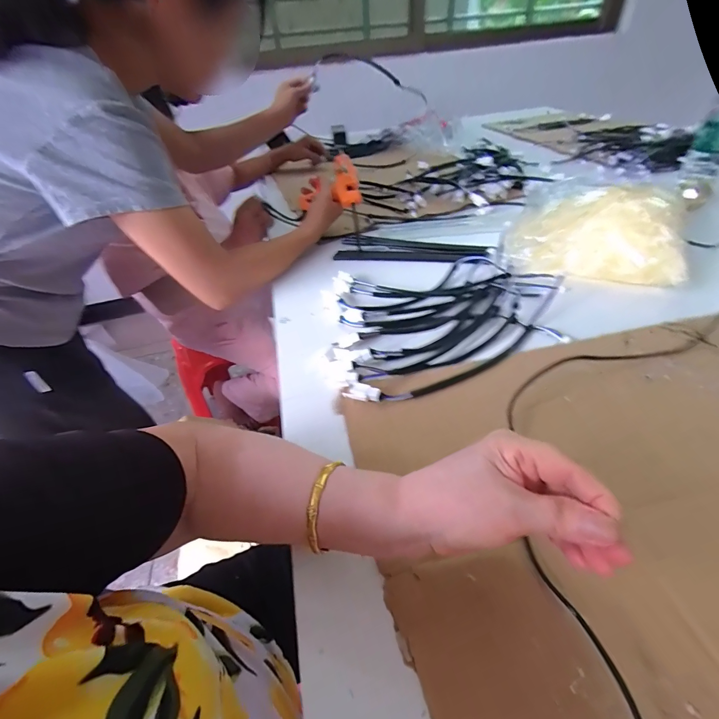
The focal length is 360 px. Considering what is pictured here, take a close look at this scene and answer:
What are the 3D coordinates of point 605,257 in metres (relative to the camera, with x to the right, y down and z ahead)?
(0.355, -0.147, 0.522)

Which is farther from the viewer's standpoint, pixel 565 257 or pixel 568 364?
pixel 565 257

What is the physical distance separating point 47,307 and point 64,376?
12.0cm

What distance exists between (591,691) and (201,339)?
958mm

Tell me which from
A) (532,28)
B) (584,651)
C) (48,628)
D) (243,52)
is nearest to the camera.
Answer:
(48,628)

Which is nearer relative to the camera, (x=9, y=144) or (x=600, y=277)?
(x=9, y=144)

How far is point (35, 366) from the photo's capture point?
571 mm

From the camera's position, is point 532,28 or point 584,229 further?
point 532,28

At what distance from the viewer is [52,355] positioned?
59.9 centimetres

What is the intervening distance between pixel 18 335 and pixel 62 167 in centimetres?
27.8

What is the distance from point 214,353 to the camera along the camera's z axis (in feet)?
3.245

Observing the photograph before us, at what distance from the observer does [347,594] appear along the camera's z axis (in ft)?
0.855

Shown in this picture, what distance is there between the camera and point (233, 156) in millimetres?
857

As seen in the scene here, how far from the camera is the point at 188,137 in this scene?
75.7 cm

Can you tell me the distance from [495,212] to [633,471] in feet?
1.961

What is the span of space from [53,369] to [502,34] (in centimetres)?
262.9

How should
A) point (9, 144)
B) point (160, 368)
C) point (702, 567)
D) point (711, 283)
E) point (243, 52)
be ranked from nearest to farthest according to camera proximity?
point (702, 567)
point (9, 144)
point (711, 283)
point (243, 52)
point (160, 368)

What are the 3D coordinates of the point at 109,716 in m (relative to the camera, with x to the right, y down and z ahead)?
(-0.104, 0.148, 0.151)

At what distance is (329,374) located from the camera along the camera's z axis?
0.417 metres

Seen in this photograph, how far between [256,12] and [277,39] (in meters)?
1.580

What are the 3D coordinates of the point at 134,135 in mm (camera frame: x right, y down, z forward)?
(-262, -260, 422)

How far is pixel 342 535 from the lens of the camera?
0.235m

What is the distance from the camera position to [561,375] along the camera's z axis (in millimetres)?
387
